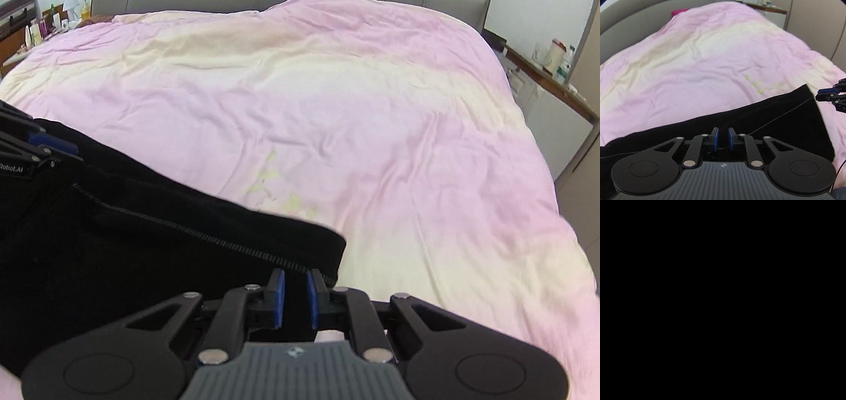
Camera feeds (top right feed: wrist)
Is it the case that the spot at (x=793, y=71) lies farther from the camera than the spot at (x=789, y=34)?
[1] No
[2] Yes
[1] No
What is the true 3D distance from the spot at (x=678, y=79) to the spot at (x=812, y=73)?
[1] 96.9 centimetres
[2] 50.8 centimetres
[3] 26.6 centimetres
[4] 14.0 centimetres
[2] 50.8 centimetres
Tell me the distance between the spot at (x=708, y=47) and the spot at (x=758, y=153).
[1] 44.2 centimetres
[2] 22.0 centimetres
[1] 44.2 centimetres
